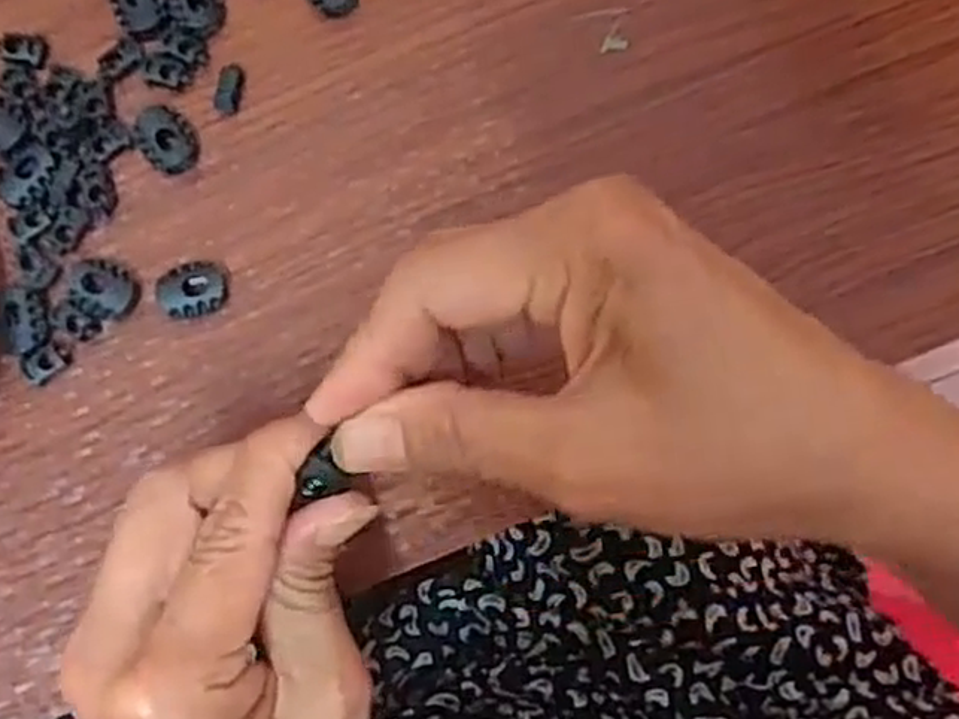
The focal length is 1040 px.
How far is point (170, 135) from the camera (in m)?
0.336
